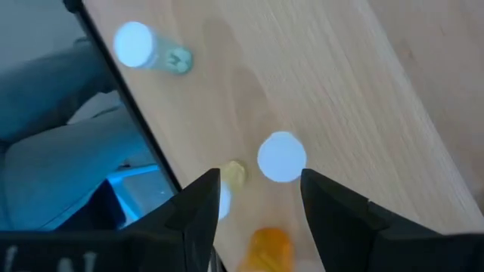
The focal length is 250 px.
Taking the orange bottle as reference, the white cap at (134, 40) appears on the left side in the photo.
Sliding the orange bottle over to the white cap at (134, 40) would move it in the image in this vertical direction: up.
